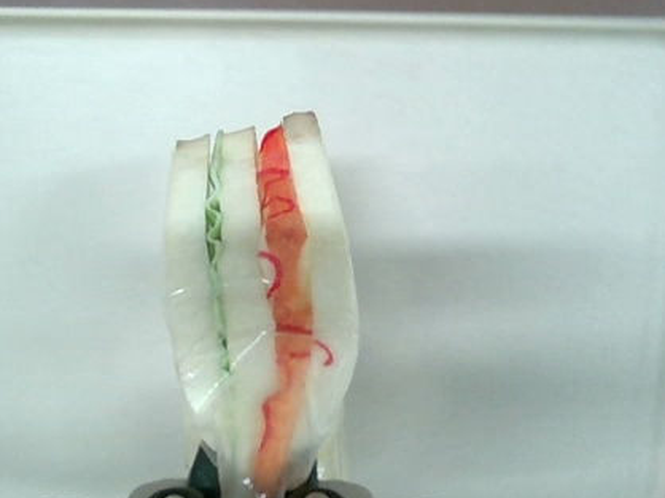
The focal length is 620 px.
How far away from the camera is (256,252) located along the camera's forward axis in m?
0.152

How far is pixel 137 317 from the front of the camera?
10.95 inches

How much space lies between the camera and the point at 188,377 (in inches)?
5.54

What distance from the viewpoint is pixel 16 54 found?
0.255 m

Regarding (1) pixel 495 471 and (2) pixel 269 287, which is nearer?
(2) pixel 269 287

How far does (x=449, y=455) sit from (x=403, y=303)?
0.271ft

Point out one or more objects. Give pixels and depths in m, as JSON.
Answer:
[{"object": "sandwich", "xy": [264, 296], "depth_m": 0.148}]

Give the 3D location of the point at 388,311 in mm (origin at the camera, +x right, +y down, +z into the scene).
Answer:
(26, 29, 291)

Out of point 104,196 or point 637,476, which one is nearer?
point 104,196

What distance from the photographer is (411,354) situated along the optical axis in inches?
11.63

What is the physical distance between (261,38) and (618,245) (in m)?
0.192

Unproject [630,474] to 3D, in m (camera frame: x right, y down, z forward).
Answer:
(0.153, 0.116, 0.319)

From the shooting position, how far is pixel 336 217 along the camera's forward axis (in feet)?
0.508

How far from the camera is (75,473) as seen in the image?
0.940ft

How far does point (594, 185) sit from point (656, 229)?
0.039 m

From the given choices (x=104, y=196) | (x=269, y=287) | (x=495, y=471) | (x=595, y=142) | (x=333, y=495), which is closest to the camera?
(x=333, y=495)

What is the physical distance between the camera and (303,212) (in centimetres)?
15.5

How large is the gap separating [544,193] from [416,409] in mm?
119
